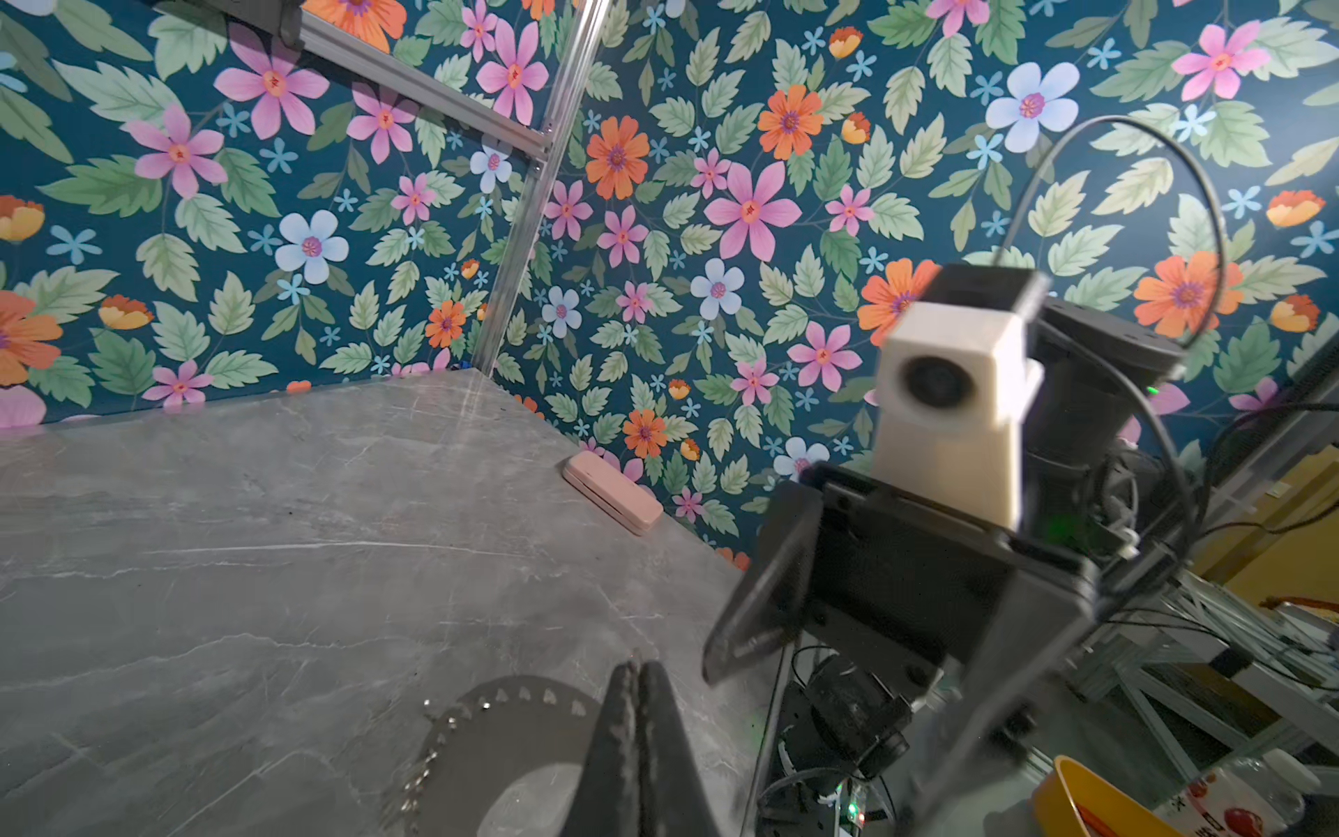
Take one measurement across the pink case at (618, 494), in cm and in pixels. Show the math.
Actual size: about 16.6 cm
Opposite edges: (570, 457), (655, 523)
Size in pixels = sqrt((655 - 570)^2 + (523 - 457)^2) = 108 px
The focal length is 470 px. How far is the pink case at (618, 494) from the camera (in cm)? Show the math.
Distance = focal length * actual size / size in pixels = 470 * 16.6 / 108 = 72.2 cm
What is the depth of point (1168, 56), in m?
0.501
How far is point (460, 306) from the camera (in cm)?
85.4
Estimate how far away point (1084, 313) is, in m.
0.200
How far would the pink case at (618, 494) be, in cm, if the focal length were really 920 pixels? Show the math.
Distance = focal length * actual size / size in pixels = 920 * 16.6 / 108 = 141.4 cm
